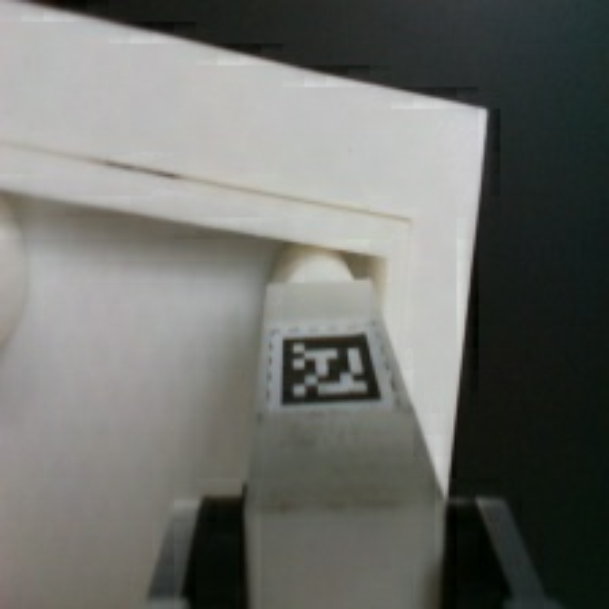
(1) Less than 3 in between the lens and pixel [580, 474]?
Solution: no
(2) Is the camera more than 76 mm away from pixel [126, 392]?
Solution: yes
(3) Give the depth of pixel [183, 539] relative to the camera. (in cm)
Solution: around 7.6 cm
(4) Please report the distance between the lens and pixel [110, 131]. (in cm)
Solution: around 12.0 cm
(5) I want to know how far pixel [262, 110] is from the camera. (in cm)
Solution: around 12.2 cm
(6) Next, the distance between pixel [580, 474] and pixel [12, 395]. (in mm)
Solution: around 224 mm
